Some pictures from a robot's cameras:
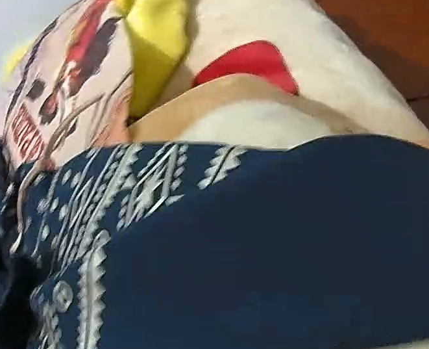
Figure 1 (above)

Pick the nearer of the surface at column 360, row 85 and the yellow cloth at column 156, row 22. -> the surface at column 360, row 85
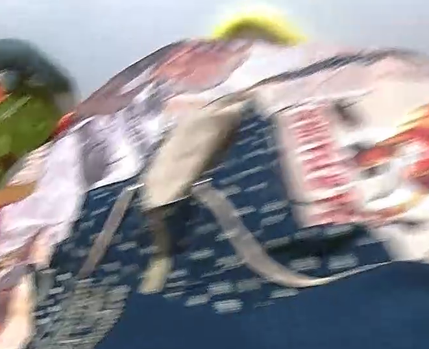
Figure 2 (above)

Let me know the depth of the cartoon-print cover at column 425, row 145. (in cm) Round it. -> about 38 cm
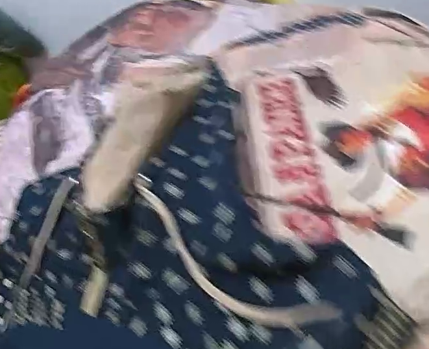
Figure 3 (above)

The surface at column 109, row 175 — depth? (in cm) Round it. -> about 33 cm
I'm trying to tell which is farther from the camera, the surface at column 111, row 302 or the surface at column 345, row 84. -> the surface at column 345, row 84
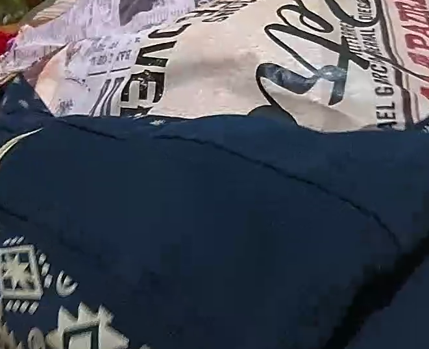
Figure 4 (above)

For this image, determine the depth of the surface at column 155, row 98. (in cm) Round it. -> about 33 cm
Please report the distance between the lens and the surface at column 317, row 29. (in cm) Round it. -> about 32 cm
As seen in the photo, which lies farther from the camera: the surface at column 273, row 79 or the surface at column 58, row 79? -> the surface at column 58, row 79
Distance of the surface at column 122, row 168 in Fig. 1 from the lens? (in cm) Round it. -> about 20 cm
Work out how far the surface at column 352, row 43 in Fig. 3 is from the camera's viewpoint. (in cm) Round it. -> about 45 cm
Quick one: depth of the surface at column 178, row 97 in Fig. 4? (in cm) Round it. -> about 32 cm
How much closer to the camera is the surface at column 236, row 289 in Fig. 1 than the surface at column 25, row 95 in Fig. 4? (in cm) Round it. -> 20 cm
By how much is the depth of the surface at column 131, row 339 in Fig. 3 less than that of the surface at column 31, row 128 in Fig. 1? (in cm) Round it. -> 20 cm
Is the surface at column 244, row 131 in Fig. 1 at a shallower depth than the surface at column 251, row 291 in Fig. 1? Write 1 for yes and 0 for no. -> 0
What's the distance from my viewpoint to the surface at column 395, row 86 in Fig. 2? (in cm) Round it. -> about 49 cm
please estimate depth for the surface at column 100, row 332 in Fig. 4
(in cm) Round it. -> about 12 cm
